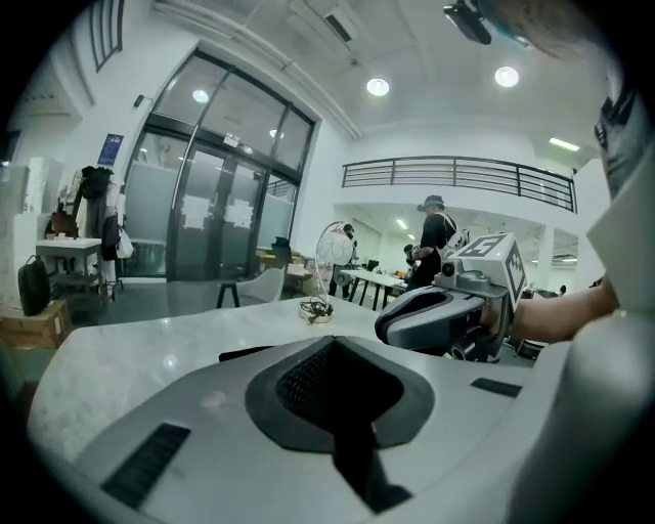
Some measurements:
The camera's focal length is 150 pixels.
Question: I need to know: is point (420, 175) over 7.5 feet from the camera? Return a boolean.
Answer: true

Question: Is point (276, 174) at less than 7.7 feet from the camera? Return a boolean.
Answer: false

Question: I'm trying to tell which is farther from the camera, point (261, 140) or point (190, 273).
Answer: point (261, 140)

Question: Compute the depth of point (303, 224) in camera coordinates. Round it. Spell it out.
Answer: twelve feet

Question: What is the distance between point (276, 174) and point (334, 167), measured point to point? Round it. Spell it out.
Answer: six feet

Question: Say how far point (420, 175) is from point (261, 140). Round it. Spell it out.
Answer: twelve feet

